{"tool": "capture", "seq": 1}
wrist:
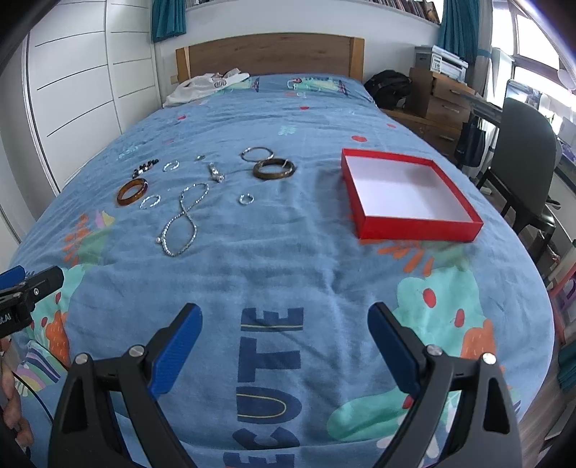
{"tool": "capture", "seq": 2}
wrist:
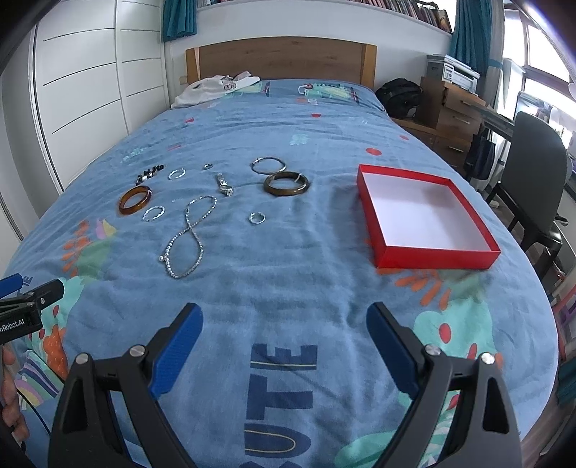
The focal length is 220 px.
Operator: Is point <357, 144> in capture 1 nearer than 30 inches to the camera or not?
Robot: yes
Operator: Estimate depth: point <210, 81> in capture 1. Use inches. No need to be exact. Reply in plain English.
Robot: Relative to the camera, point <210, 81> in capture 1 sits at a depth of 44 inches.
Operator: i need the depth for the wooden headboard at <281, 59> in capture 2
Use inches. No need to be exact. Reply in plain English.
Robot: The wooden headboard at <281, 59> in capture 2 sits 50 inches from the camera.
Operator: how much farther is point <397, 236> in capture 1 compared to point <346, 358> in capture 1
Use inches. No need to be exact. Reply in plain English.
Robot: The range offset of point <397, 236> in capture 1 beyond point <346, 358> in capture 1 is 3 inches.
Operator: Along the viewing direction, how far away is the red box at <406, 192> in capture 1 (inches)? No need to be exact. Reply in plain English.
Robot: The camera depth at the red box at <406, 192> in capture 1 is 14 inches.
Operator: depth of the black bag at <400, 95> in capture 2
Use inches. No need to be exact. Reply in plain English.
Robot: The distance from the camera to the black bag at <400, 95> in capture 2 is 47 inches.
